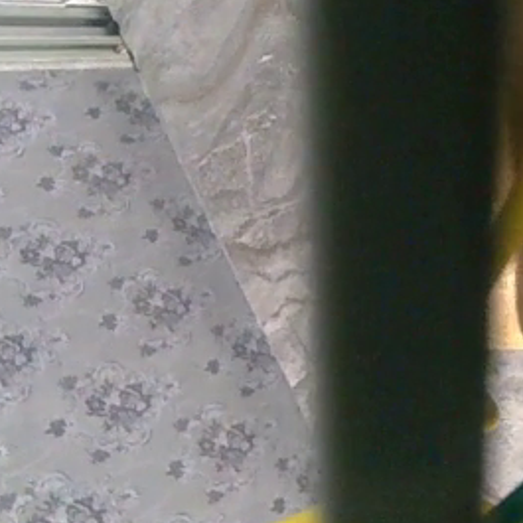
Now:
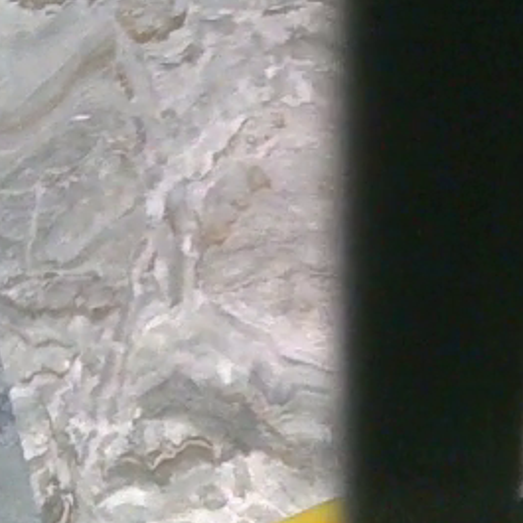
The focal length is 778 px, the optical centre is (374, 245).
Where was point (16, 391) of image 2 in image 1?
[269, 327]
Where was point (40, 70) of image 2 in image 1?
[221, 27]
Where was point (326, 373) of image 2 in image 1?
out of view
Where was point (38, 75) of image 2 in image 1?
[221, 33]
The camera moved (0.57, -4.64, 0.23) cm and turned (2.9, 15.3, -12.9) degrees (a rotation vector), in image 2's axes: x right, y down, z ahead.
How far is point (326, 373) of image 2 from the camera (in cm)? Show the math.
Same point in image 1: out of view, so can't triangulate
Estimated depth ≈ 41.1 cm
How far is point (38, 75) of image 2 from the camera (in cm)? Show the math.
Same point in image 1: (221, 33)
Lens distortion: small
Without the rotation = (221, 33) rotated by (-2.9, -15.3, 12.9) degrees = (46, 3)
Shift in y = 3 − 75 = -72 px
Pixels from centre = 3 − 245 = -242 px
Depth = (focal length × move down − pixels from centre × move ahead) ÷ shift = (778 × (-4.64) − (-242) × 0.23) ÷ (-72) = (-3609.92 − (-55.66)) ÷ (-72) = -3554.26 ÷ (-72) = 49.4 cm
